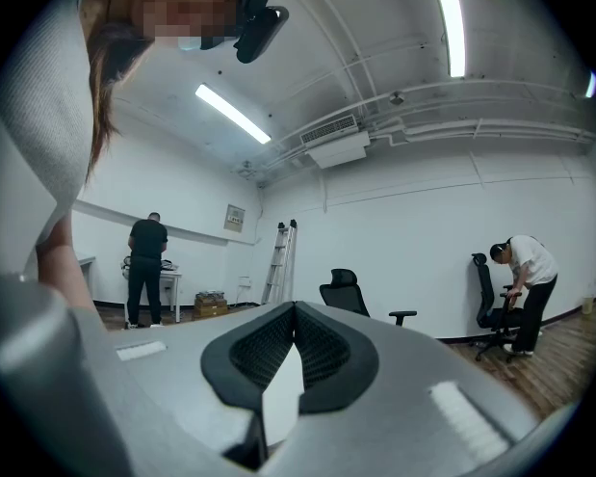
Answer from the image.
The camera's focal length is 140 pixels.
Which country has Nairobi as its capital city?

Nairobi is the capital of Kenya.

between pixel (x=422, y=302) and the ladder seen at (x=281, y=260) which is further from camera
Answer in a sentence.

Of pixel (x=422, y=302) and the ladder seen at (x=281, y=260), the one farther from the camera is the ladder seen at (x=281, y=260).

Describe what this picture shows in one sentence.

A fisheye view past a dark gripper shows a white-walled room with office chairs, a stepladder, a person close to the camera on the left, and two people farther back, one standing at a table and one bending over a chair.

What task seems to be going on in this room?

People seem to be setting up or arranging a workspace, with one of them handling an office chair.

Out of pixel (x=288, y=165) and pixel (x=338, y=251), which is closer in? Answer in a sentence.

Comparing how far pixel (x=288, y=165) and pixel (x=338, y=251) are from the camera, the nearer is pixel (x=338, y=251).

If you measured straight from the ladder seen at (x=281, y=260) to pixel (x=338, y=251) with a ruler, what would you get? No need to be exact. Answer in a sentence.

The direct distance between the ladder seen at (x=281, y=260) and pixel (x=338, y=251) works out to 1.0m.

